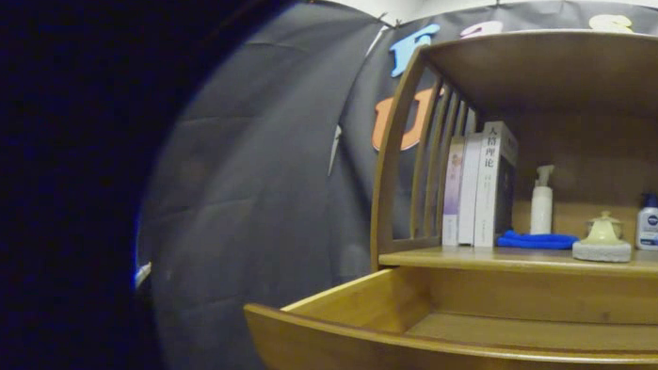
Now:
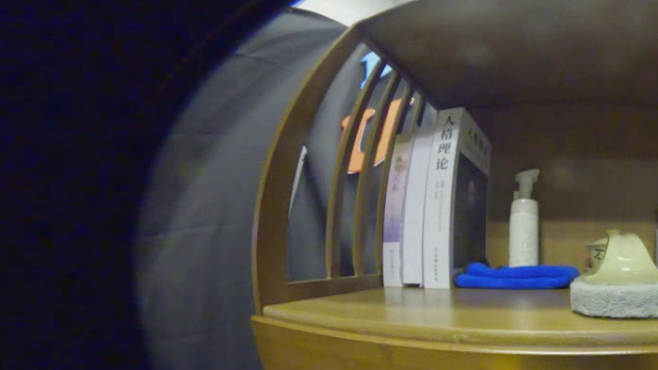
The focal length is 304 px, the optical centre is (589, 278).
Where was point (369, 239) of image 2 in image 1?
[433, 212]
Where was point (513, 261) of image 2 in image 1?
[533, 230]
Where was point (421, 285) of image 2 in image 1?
[472, 245]
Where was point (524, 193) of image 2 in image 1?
[543, 182]
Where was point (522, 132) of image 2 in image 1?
[542, 134]
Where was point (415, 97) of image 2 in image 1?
[461, 105]
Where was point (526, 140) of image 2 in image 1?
[545, 141]
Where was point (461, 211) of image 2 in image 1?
[500, 195]
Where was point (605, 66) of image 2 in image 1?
[607, 90]
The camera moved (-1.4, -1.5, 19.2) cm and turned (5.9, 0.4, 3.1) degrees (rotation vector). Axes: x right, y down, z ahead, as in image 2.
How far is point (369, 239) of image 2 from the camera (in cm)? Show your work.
Match in image 1: (433, 212)
Lens distortion: too large to triangulate
Depth ≈ 30.7 cm
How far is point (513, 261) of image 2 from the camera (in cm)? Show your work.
Match in image 1: (533, 230)
Lens distortion: too large to triangulate
Depth ≈ 43.7 cm
